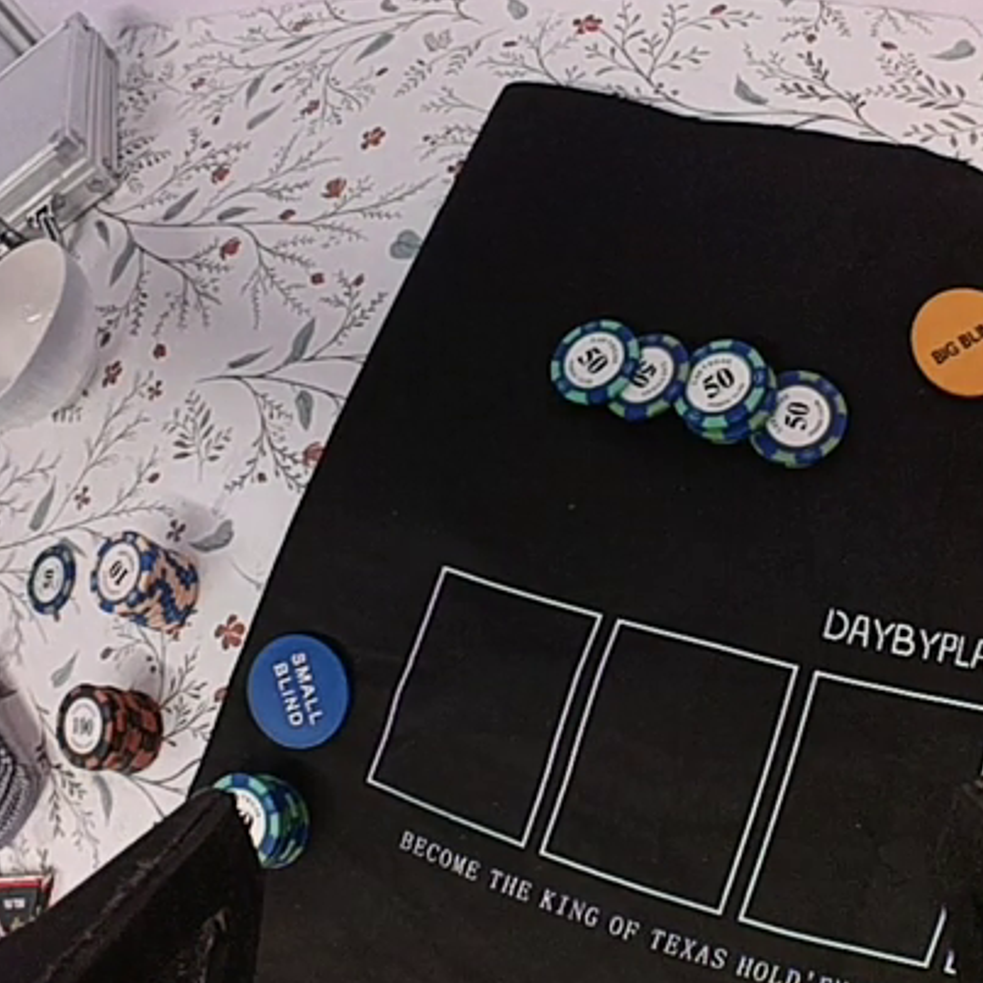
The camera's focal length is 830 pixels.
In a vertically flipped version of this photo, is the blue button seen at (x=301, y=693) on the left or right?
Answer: left
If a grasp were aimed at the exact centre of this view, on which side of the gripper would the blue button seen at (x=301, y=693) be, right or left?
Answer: left
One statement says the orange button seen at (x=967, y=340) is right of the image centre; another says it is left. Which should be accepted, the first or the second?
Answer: the first
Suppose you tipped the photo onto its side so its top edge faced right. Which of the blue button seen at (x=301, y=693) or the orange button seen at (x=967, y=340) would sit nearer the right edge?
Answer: the orange button
